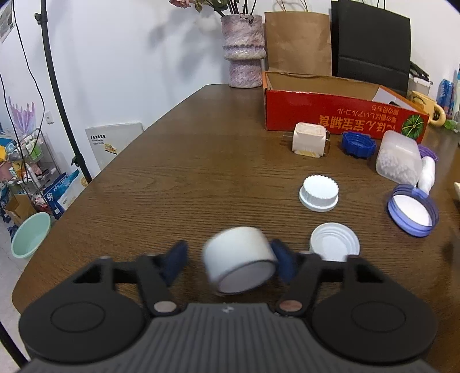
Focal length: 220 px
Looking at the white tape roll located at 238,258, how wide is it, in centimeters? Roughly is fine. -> Somewhere near 4 centimeters.
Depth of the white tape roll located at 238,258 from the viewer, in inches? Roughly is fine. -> 5 inches or so.
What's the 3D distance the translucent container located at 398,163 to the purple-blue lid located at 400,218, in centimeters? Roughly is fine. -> It comes to 9 centimeters.
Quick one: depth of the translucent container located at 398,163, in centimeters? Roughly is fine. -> That's 21 centimeters.
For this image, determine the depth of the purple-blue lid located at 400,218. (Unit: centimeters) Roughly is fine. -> Approximately 16 centimeters.
